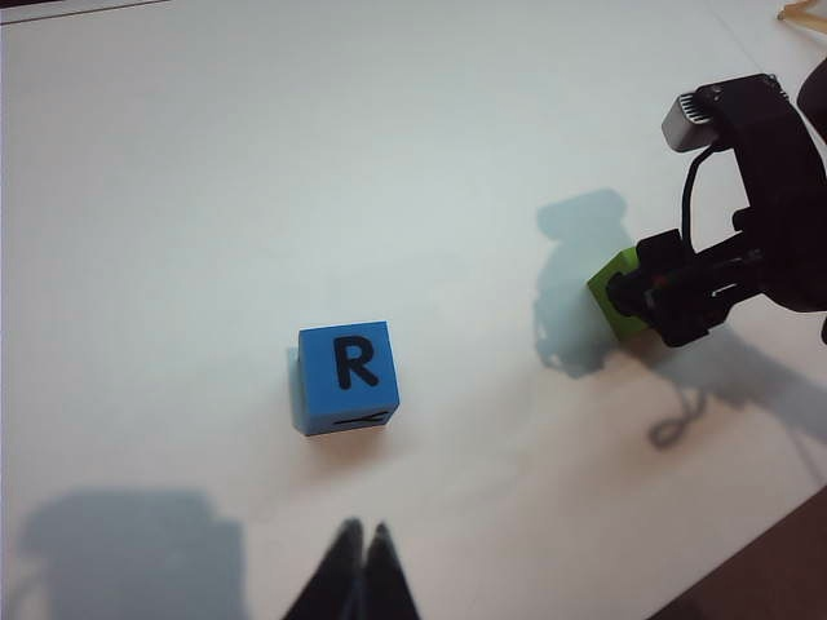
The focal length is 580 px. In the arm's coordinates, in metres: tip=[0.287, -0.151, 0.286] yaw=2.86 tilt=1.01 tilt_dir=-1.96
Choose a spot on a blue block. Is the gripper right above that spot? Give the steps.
Blue block: at (346, 375)
Going straight down, the gripper lands at: (316, 601)
Error right in the image ≈ 0.002 m
Error up in the image ≈ 0.111 m
Image right, in the arm's axes = (cos(yaw), sin(yaw)) = (cos(2.86), sin(2.86)) = (-0.961, 0.278)
Image up, in the arm's axes = (-sin(yaw), cos(yaw)) = (-0.278, -0.961)
Move = error right × image right + error up × image up = 0.002 × (-0.961, 0.278) + 0.111 × (-0.278, -0.961) = (-0.033, -0.106) m
Target = tip + move = (0.287, -0.151) + (-0.033, -0.106) = (0.254, -0.257) m
Distance to move = √((-0.033)² + (-0.106)²) = 0.111 m
Lined up (within 0.02 m)? 0.111 ≥ 0.02, so no
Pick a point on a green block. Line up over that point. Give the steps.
Green block: at (604, 284)
Going straight down, the gripper lands at: (316, 601)
Error right in the image ≈ 0.184 m
Error up in the image ≈ 0.211 m
Image right, in the arm's axes = (cos(yaw), sin(yaw)) = (cos(2.86), sin(2.86)) = (-0.961, 0.278)
Image up, in the arm's axes = (-sin(yaw), cos(yaw)) = (-0.278, -0.961)
Move = error right × image right + error up × image up = 0.184 × (-0.961, 0.278) + 0.211 × (-0.278, -0.961) = (-0.235, -0.152) m
Target = tip + move = (0.287, -0.151) + (-0.235, -0.152) = (0.052, -0.303) m
Distance to move = √((-0.235)² + (-0.152)²) = 0.280 m
Lined up before moving (within 0.02 m)? 0.280 ≥ 0.02, so no
